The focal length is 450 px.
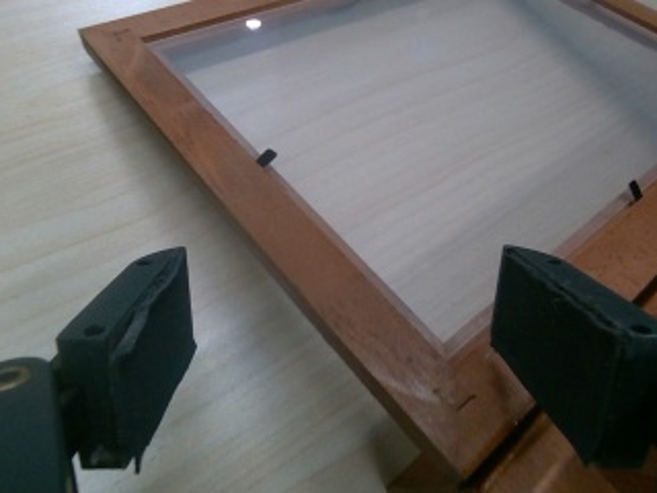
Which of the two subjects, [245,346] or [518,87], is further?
[518,87]

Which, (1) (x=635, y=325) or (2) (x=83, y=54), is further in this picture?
(2) (x=83, y=54)

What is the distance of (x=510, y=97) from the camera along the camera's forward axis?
0.779ft

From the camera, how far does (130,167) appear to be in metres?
0.159

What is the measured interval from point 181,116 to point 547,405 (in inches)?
5.31

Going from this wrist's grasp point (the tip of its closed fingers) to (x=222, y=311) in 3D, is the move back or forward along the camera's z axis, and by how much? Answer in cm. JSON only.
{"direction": "forward", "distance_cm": 3.2}

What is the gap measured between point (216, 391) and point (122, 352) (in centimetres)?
7.6

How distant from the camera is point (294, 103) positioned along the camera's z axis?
0.640 feet

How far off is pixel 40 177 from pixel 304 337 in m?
0.107

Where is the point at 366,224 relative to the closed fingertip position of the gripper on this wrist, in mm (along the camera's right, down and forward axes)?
(12, -15, 63)

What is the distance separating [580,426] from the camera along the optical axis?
0.247 ft

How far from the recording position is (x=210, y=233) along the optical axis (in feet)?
0.512

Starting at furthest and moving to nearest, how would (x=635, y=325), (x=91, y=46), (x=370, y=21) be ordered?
(x=370, y=21), (x=91, y=46), (x=635, y=325)

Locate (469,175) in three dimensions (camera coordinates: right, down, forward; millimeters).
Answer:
(63, -32, 203)

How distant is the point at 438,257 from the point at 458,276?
10 millimetres

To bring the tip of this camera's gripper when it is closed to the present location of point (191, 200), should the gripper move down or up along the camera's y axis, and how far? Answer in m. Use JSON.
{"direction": "up", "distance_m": 0.023}

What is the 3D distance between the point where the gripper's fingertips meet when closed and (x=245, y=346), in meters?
0.049

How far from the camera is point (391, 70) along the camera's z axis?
0.222 meters

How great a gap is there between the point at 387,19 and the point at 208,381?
0.207 meters

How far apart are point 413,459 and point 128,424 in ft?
0.335

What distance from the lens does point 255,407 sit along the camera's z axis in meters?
0.134

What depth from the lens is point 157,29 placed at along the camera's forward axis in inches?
7.25

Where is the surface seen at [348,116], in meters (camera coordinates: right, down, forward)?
(0.008, -0.058, 0.200)

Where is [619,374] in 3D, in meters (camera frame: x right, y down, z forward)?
(0.042, 0.019, 0.067)

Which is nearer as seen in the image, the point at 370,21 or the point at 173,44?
the point at 173,44

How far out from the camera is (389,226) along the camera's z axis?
0.586ft

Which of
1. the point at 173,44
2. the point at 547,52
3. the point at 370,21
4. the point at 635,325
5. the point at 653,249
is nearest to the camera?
the point at 635,325
